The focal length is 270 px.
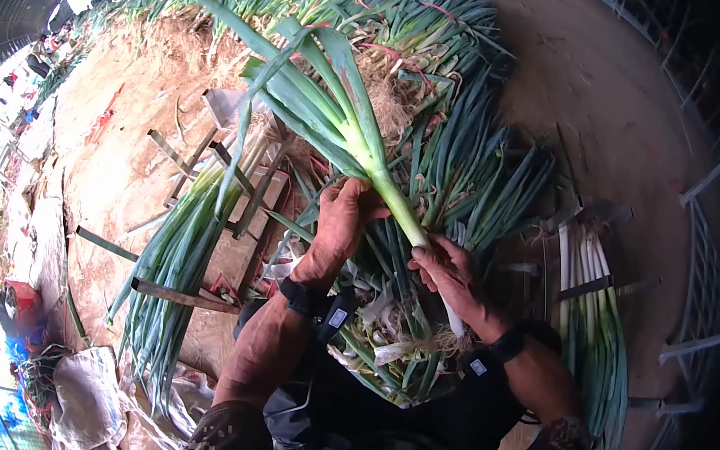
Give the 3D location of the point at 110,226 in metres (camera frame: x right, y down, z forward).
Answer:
(-1.253, 0.033, 0.953)

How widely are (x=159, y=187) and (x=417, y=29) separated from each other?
4.360 feet

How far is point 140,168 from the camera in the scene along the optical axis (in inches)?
41.79

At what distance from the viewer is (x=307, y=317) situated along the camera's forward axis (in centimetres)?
33.3

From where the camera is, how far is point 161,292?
1.519 ft

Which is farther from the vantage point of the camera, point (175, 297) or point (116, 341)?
point (116, 341)

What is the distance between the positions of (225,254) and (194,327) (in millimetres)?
303

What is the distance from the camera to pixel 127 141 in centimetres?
116.1

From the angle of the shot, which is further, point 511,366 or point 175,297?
point 175,297

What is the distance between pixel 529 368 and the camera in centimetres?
27.6

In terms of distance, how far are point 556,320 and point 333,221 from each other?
704mm

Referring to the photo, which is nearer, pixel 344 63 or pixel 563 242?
pixel 344 63

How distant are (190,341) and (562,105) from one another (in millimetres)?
2120

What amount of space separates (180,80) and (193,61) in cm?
15.5

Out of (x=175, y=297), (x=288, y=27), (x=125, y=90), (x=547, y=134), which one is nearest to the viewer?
(x=288, y=27)

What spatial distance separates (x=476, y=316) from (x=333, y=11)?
1243mm

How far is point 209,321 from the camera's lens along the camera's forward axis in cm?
81.3

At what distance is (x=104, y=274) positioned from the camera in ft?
2.77

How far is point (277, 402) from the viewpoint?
0.35 metres

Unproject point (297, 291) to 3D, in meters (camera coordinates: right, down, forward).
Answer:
(-0.075, 0.082, 0.322)

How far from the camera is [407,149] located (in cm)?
95.3

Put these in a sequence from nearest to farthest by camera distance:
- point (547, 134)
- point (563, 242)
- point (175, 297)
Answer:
point (175, 297) < point (563, 242) < point (547, 134)

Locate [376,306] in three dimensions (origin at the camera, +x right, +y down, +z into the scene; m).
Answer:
(0.046, 0.218, 0.708)
